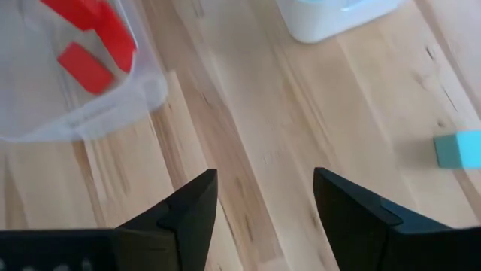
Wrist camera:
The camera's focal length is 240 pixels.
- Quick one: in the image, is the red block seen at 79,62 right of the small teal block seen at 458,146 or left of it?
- Left
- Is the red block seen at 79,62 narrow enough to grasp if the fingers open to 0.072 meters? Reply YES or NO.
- YES
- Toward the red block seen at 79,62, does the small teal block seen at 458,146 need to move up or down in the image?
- Up
